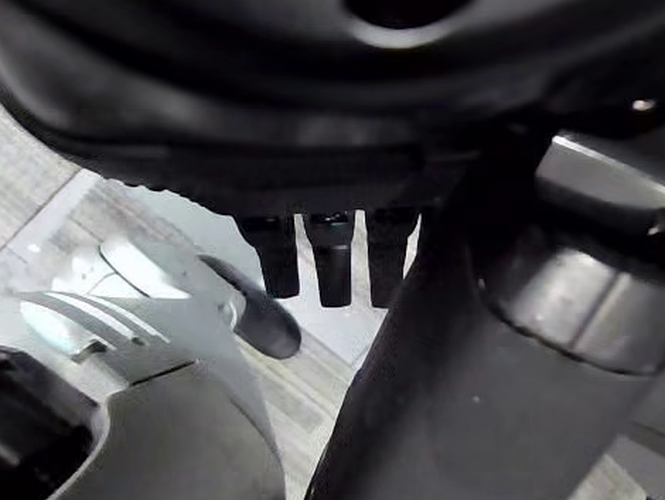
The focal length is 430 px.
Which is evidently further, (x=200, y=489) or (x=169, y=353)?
(x=169, y=353)

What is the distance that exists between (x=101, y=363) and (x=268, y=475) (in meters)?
0.061

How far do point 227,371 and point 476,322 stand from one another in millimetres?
158

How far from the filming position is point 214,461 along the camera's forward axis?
0.110 meters

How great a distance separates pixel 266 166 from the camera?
0.239 feet

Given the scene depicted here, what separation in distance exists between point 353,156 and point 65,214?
65.3 centimetres

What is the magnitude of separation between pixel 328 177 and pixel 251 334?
553mm

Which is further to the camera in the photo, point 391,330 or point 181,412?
point 181,412

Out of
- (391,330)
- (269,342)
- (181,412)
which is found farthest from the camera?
(269,342)

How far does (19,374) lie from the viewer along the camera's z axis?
0.118 m

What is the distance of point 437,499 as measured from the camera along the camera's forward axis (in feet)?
0.192

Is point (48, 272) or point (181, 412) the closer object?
point (181, 412)

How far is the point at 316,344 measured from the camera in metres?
0.650

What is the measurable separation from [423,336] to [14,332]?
0.498ft

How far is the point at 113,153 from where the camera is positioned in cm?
7.0

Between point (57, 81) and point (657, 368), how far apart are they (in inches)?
3.26

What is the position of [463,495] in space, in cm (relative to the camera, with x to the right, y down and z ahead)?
(1.9, 3.5, 5.7)

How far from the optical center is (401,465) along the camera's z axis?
0.061 m

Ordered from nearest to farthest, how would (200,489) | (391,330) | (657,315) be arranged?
(657,315) < (391,330) < (200,489)

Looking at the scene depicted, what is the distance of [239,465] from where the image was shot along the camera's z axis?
0.382ft

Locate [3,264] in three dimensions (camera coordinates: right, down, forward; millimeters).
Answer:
(-434, 22, 615)

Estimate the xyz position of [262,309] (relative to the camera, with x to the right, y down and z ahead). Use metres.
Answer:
(-0.096, 0.084, 0.606)

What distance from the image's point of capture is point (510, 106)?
53mm
